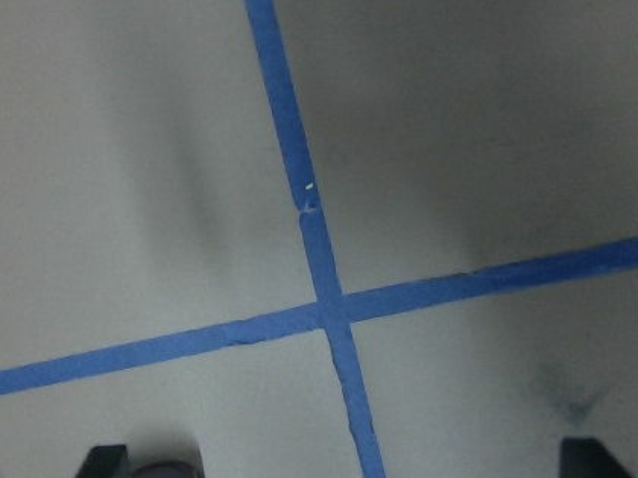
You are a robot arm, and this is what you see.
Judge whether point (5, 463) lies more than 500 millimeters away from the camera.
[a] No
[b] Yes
[a] No
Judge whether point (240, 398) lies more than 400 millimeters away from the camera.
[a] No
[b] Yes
[a] No
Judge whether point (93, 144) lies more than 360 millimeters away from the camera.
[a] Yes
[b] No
[b] No
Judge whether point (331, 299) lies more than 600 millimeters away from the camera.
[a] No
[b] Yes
[a] No
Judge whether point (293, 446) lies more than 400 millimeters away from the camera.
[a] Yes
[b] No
[b] No
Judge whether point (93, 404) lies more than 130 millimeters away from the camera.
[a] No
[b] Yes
[b] Yes
